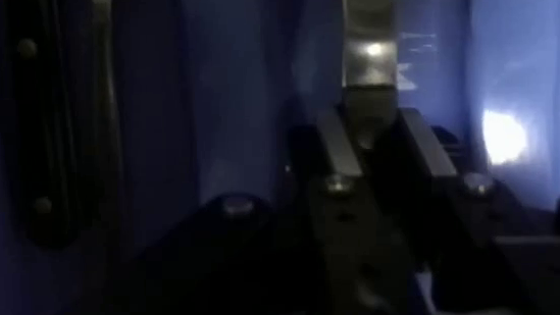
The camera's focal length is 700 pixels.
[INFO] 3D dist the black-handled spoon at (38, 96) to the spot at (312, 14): 3 inches.
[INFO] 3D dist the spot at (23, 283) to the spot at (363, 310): 5 inches.
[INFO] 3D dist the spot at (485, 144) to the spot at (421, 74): 1 inch.
